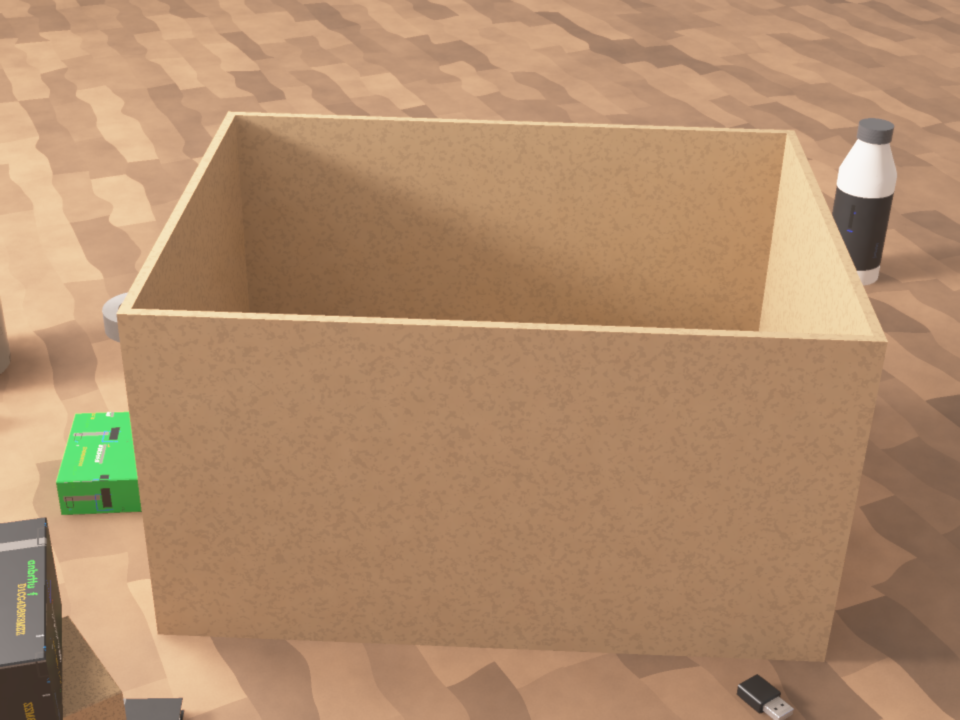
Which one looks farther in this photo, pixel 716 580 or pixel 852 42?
pixel 852 42

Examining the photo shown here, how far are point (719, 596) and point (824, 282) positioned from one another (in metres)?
0.20

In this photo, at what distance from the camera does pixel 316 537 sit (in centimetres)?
78.6

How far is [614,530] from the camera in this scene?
0.78m

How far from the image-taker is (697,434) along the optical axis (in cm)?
74.0

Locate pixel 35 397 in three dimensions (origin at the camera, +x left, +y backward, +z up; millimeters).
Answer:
(341, -1053, -29)

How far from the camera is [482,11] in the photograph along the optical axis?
195.9 centimetres

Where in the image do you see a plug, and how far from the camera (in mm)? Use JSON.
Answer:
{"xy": [764, 698], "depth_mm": 779}

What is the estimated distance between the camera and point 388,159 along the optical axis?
98.1 centimetres

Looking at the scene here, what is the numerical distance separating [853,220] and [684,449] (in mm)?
545

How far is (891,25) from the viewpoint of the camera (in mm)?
1942

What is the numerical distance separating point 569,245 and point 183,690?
42.5 centimetres

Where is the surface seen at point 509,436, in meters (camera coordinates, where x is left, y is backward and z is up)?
(-0.016, -0.746, -0.042)

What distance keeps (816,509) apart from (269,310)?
18.32 inches

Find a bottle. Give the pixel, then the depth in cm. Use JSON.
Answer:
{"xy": [866, 196], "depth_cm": 120.0}

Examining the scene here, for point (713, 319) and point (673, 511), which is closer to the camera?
point (673, 511)

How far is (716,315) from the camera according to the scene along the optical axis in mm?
1036

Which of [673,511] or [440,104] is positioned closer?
[673,511]

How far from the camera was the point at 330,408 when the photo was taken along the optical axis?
74.1cm
